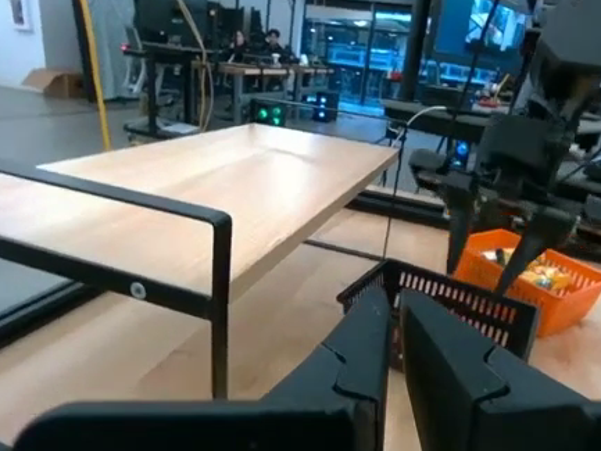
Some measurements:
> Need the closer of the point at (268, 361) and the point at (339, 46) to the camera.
The point at (268, 361).
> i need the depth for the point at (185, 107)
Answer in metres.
3.68 m.
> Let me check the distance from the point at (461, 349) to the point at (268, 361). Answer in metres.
0.33 m.
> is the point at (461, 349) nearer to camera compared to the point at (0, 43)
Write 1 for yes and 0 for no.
1
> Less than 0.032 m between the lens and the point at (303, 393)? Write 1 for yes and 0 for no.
0
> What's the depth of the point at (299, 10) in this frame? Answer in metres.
3.94 m.
